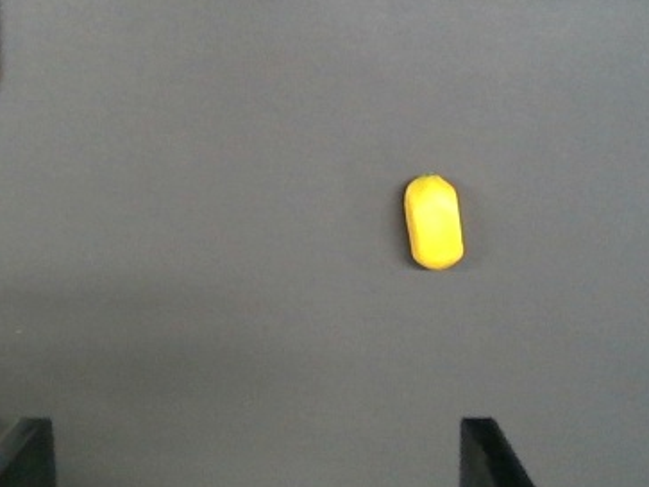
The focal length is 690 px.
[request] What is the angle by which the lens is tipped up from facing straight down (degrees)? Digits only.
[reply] 13
